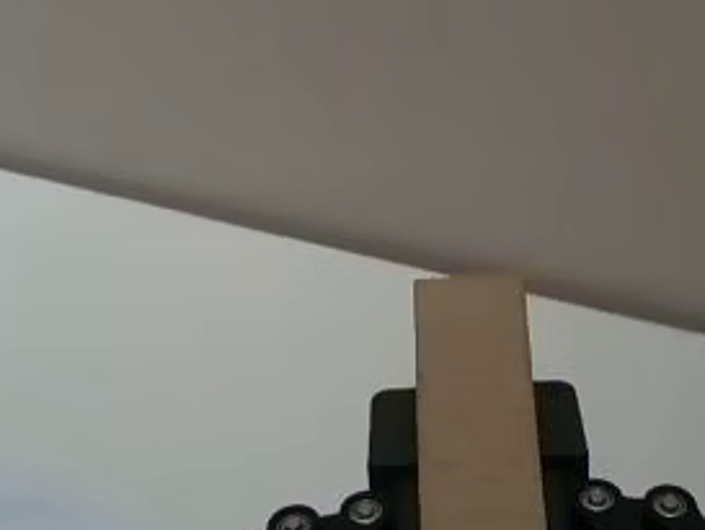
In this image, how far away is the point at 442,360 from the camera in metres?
0.16

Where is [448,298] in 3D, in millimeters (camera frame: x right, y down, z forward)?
(15, 5, 162)

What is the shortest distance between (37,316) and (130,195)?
0.08 meters

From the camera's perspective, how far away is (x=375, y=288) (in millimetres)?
410

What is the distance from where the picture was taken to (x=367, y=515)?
0.506ft

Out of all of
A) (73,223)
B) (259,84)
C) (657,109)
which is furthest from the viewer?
(73,223)

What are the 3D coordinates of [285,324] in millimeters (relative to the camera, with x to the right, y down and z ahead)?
(-25, 22, 400)

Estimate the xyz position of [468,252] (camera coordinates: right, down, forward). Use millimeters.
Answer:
(48, -6, 417)

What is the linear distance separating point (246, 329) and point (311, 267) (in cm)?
3.8

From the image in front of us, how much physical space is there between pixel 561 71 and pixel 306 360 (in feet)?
0.47

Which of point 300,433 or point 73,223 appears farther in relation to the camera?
point 73,223

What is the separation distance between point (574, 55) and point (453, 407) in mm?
213

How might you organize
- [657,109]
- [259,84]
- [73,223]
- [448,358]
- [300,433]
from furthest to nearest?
[73,223], [259,84], [300,433], [657,109], [448,358]

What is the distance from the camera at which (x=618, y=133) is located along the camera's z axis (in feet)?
1.16

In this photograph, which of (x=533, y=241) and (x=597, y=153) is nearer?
(x=597, y=153)

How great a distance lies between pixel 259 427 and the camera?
1.211 ft

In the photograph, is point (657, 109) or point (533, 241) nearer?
point (657, 109)

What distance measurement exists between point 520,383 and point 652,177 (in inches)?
8.95

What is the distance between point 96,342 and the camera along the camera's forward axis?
15.59 inches

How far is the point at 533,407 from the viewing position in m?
0.15

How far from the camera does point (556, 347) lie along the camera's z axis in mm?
390

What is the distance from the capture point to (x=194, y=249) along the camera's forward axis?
42.7 cm

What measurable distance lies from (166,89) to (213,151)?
0.107 feet
